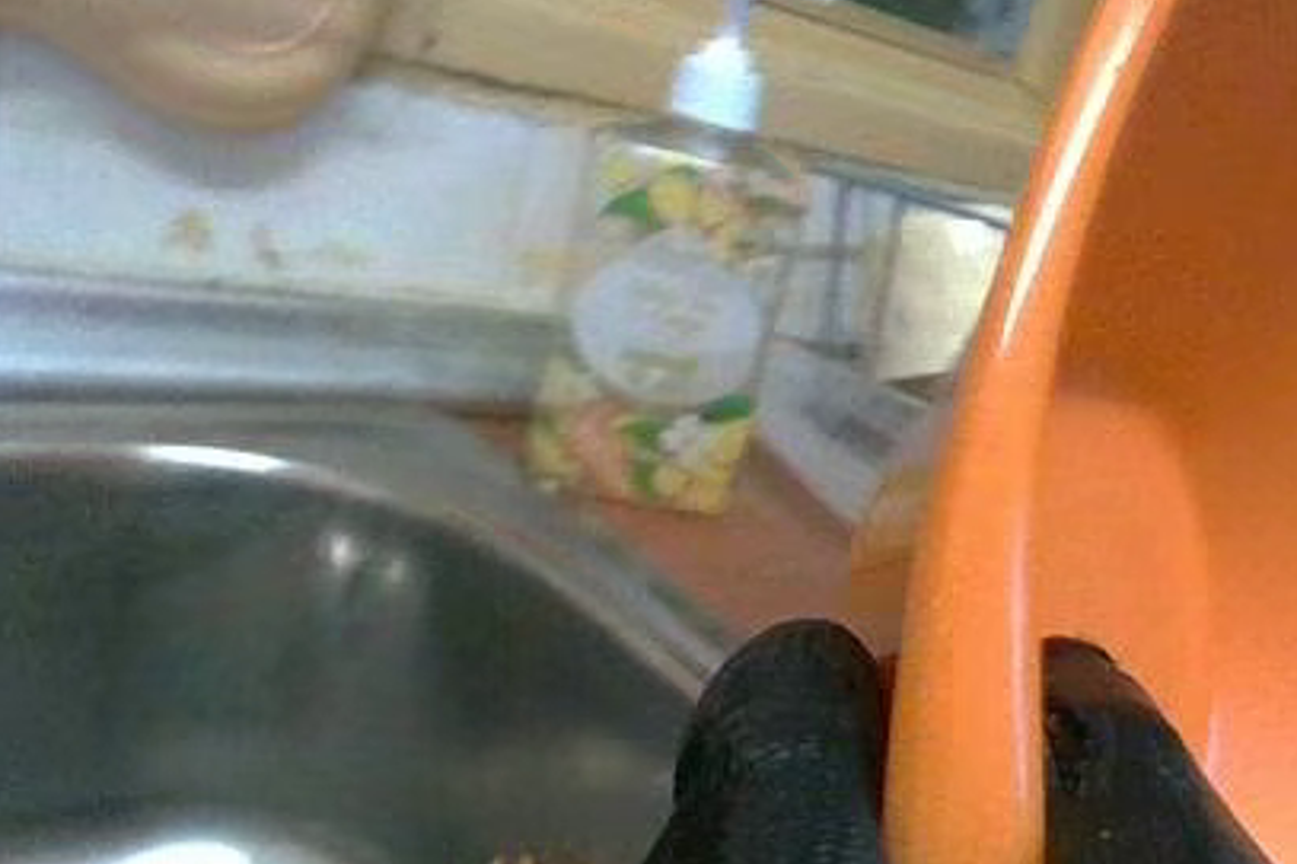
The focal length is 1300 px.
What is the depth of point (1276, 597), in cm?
18.6
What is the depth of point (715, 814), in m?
0.07
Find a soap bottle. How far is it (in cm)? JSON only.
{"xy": [689, 205], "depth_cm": 41.6}
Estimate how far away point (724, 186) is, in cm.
41.8
